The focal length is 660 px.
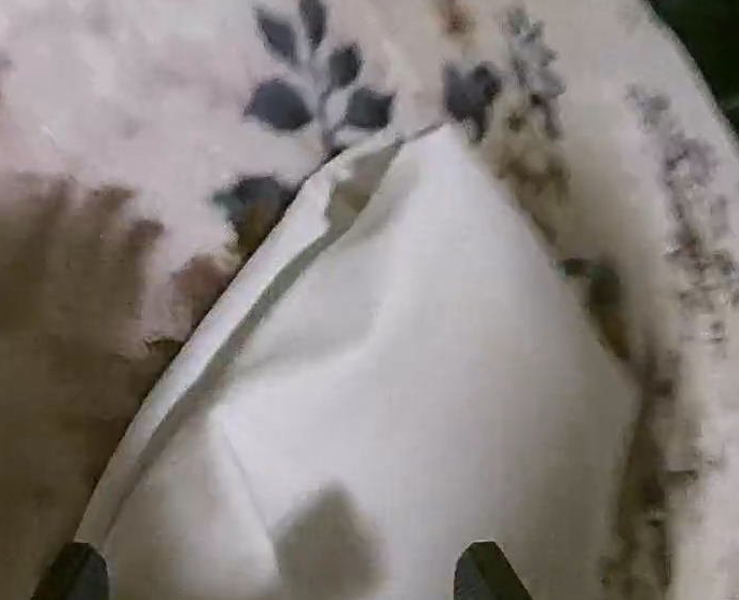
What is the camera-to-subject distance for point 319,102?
0.705 feet

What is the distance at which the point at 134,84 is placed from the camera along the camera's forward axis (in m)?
0.169

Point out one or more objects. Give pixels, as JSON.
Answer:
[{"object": "white garment", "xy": [381, 402]}]

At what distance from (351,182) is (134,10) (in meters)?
0.088

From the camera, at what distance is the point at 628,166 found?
0.393 meters

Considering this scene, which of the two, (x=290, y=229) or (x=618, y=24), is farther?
(x=618, y=24)

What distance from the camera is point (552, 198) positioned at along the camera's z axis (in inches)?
12.31

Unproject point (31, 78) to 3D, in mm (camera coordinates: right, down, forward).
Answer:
(-85, -60, 149)

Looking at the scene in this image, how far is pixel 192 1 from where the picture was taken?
18.7 cm

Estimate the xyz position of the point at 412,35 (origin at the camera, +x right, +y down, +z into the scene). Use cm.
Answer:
(2.0, -11.1, 26.1)

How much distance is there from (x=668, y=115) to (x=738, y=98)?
18.6 cm

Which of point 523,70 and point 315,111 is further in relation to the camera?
point 523,70

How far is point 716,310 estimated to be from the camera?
1.534ft

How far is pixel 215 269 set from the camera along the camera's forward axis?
176 millimetres

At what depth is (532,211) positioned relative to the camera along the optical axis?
0.974ft

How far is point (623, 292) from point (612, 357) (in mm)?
46

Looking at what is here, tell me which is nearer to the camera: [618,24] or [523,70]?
[523,70]

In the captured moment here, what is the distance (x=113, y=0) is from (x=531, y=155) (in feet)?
0.671
